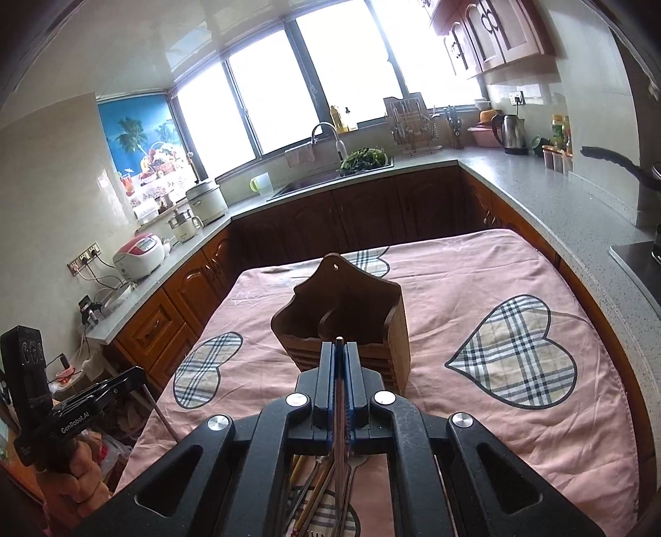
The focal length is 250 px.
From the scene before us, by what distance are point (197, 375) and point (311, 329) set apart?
306 millimetres

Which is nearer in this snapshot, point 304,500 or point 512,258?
point 304,500

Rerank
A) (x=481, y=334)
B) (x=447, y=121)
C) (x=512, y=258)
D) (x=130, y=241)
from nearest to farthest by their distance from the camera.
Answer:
(x=481, y=334)
(x=512, y=258)
(x=130, y=241)
(x=447, y=121)

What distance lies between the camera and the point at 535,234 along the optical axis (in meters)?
0.476

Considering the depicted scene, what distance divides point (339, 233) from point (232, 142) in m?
1.486

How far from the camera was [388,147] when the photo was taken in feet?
5.191

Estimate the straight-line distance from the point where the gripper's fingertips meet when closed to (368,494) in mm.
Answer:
214

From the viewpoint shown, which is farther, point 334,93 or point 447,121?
point 334,93

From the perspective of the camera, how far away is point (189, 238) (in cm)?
146.6

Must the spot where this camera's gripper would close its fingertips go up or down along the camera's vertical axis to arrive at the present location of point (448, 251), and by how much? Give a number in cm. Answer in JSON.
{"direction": "up", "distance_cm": 11.1}

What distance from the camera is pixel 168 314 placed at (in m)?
1.039

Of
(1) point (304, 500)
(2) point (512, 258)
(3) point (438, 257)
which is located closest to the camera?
(1) point (304, 500)

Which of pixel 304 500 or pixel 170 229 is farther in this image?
pixel 170 229

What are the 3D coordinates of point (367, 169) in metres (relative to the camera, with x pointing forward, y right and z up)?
(1.381, 0.185, 0.671)

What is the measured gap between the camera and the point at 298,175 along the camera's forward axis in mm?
1843

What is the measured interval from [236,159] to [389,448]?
8.239 ft

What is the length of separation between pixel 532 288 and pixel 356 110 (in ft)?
6.170

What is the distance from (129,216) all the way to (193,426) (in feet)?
5.441

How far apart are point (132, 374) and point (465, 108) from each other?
2.047 metres

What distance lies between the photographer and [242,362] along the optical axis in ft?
1.474

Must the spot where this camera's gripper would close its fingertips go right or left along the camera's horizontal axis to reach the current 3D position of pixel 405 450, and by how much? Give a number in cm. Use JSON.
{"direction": "right", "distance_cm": 1.7}

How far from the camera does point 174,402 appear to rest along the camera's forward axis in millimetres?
394

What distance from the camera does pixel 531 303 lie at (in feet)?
1.072

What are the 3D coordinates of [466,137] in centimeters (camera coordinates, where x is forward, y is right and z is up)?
(130.6, 85.7, 95.9)

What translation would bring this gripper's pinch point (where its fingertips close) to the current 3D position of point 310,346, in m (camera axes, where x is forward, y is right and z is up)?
(0.163, -0.031, -0.037)

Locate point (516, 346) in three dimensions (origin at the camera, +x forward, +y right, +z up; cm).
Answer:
(28.9, 25.8, -9.0)

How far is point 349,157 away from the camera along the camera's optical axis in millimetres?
1519
